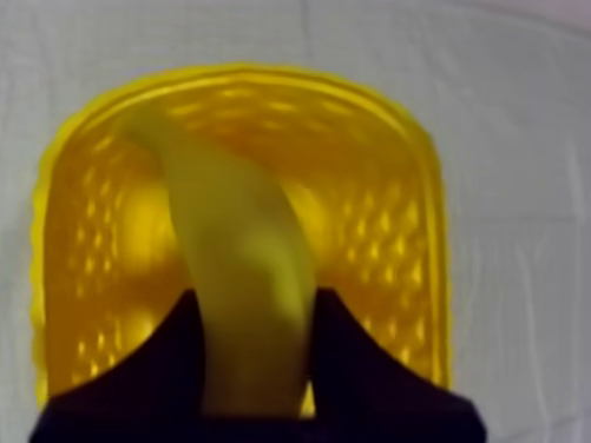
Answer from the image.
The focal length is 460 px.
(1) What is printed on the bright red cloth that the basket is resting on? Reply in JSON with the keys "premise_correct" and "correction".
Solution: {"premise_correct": false, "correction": "The surface under the basket is not bright red; it is a pale grey or whitish colour, and no print can be seen on it."}
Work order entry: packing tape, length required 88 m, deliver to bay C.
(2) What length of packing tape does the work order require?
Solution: The work order requires 88 m of packing tape.
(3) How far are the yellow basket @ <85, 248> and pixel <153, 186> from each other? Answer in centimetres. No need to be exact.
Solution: 7cm
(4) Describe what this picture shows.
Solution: A dark gripper holds a blurry banana over a yellow plastic basket that sits on a pale, creased surface.
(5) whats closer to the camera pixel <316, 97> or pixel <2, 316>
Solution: pixel <316, 97>
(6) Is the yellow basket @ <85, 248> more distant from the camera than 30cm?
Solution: no
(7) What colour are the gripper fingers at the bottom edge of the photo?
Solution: The gripper fingers look black.
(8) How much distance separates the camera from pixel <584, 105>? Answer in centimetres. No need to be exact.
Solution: 37cm
